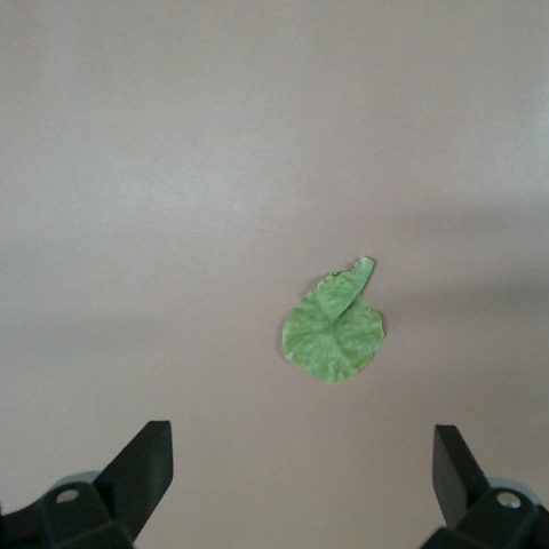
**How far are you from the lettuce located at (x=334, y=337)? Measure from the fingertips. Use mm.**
Around 328mm to the lettuce located at (x=334, y=337).

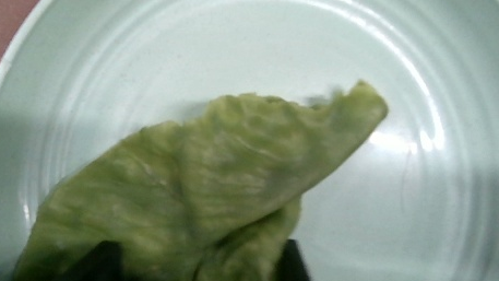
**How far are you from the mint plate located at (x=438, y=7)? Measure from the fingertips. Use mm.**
Around 140mm to the mint plate located at (x=438, y=7).

